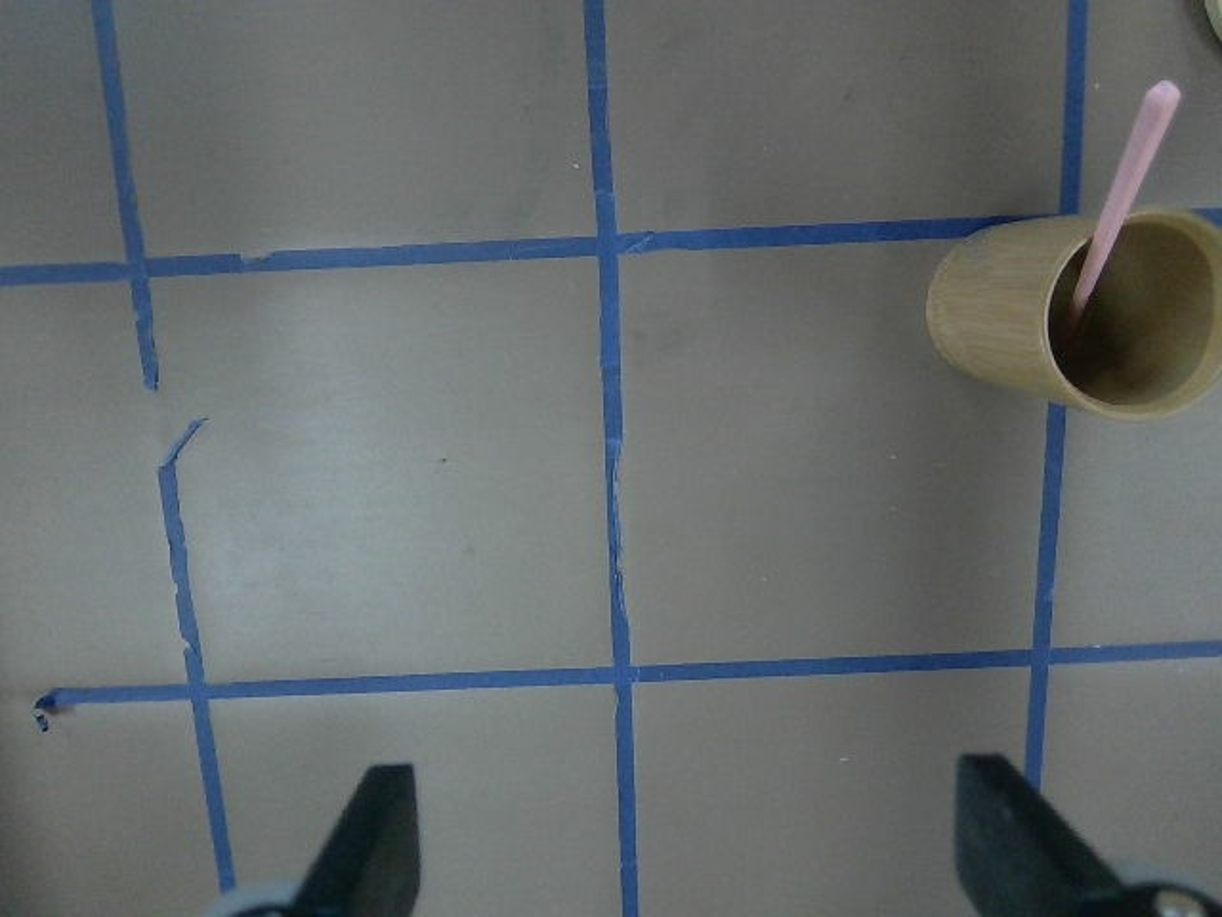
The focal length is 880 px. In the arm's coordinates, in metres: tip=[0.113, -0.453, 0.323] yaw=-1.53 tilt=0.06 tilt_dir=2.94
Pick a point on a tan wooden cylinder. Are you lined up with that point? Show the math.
Tan wooden cylinder: at (1142, 354)
Spot straight below the gripper: (646, 477)
Offset right in the picture ≈ 0.226 m
Offset up in the picture ≈ 0.066 m
Picture right, in the arm's axes = (cos(yaw), sin(yaw)) = (cos(-1.53), sin(-1.53)) = (0.041, -0.999)
Picture up, in the arm's axes = (-sin(yaw), cos(yaw)) = (0.999, 0.041)
Move = offset right × picture right + offset up × picture up = 0.226 × (0.041, -0.999) + 0.066 × (0.999, 0.041) = (0.075, -0.223) m
Goal = tip + move = (0.113, -0.453) + (0.075, -0.223) = (0.188, -0.676) m
Length of the move = √(0.075² + (-0.223)²) = 0.235 m
Lined up (within 0.02 m)? 0.235 ≥ 0.02, so no
